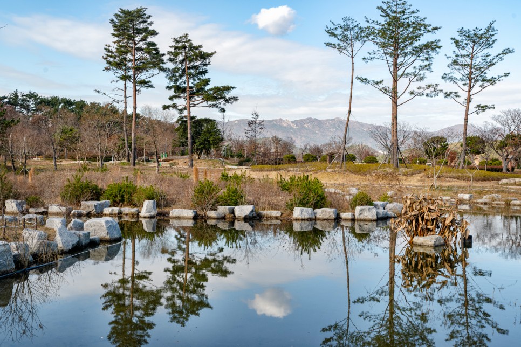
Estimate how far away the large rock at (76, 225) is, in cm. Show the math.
Edge pixels: (67, 225), (83, 225)
Physical size ≈ 34.2 cm
Size in pixels = 83 - 67 = 16 px
Focal length ≈ 430 px
Distance = focal length * physical size / size in pixels = 430 * 34.2 / 16 = 919.1 cm
